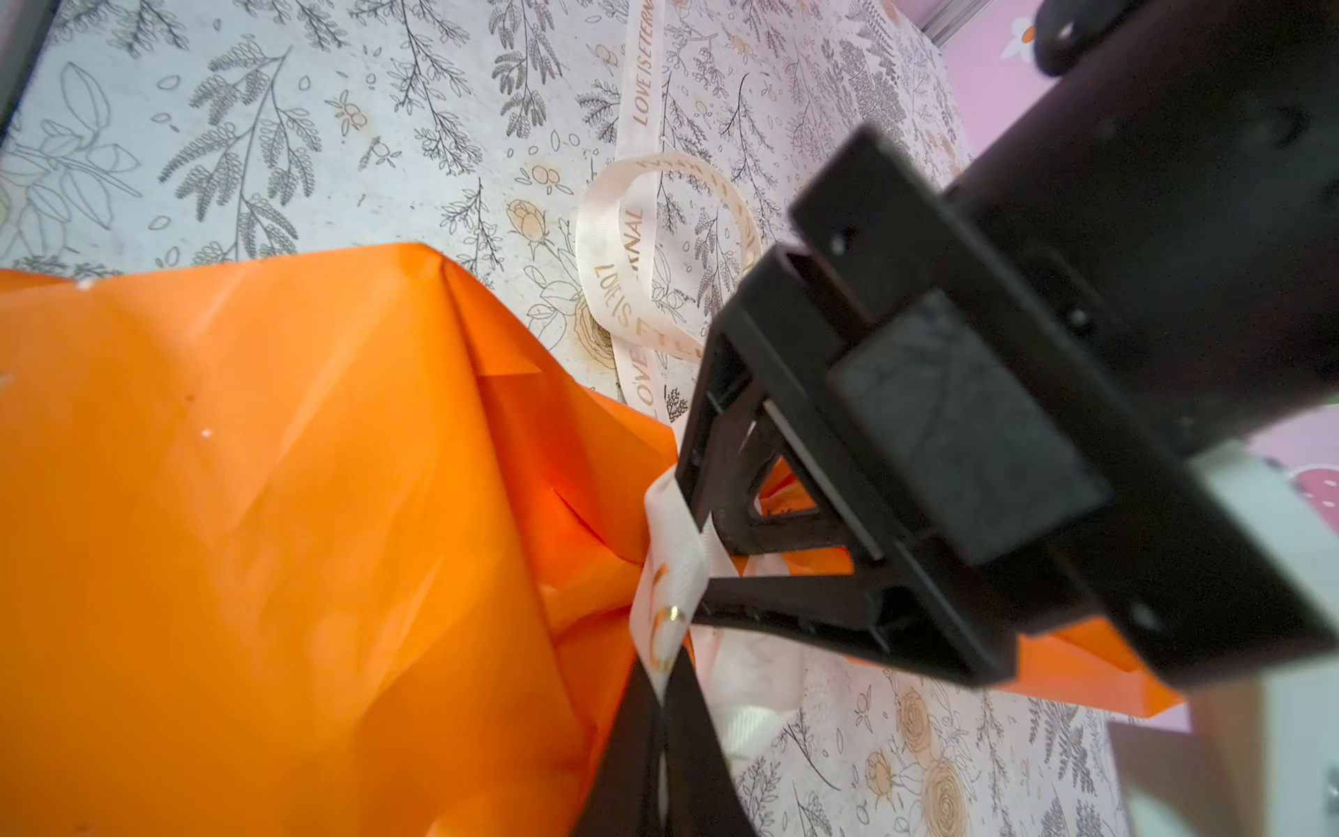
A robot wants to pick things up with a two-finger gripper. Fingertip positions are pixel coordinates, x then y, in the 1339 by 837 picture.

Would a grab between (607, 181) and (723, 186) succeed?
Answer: No

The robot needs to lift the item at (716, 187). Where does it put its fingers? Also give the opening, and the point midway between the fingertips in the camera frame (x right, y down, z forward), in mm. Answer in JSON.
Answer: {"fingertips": [[661, 153], [678, 205]], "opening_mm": 30, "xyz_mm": [4, -117, 258]}

